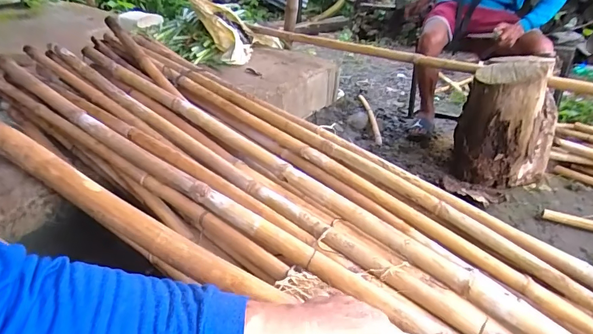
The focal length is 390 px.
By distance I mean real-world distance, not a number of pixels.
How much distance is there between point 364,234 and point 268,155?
0.287 meters

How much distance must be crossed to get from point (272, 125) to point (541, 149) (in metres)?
0.991

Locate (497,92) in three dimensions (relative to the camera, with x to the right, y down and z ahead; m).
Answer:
(0.626, -0.234, 1.204)

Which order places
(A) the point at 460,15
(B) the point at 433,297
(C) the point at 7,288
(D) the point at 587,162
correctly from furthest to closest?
(A) the point at 460,15
(D) the point at 587,162
(B) the point at 433,297
(C) the point at 7,288

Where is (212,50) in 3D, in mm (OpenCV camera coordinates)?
(-388, -538, 1789)

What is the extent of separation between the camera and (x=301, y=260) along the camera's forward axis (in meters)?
0.634

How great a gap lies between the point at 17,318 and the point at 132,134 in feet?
2.226

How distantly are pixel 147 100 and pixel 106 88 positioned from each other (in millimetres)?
109

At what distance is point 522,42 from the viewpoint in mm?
1520

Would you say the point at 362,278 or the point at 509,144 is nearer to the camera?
the point at 362,278

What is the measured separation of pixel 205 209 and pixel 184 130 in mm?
301

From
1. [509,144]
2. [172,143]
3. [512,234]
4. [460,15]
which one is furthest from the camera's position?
[460,15]

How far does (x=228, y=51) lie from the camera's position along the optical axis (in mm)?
1761

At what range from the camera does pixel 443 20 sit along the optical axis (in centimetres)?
158.9

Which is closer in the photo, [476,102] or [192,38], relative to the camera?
[476,102]

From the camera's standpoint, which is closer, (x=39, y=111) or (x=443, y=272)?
(x=443, y=272)

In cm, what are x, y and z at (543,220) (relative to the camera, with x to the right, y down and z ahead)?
(78.9, 16.9, 123.0)

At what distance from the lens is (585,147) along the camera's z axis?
1.505 meters

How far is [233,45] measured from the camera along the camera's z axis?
5.709 feet

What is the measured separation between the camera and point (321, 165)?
0.889 meters

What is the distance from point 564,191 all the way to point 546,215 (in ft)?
0.822

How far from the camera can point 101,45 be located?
1.322 metres

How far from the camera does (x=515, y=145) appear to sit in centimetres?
128.5
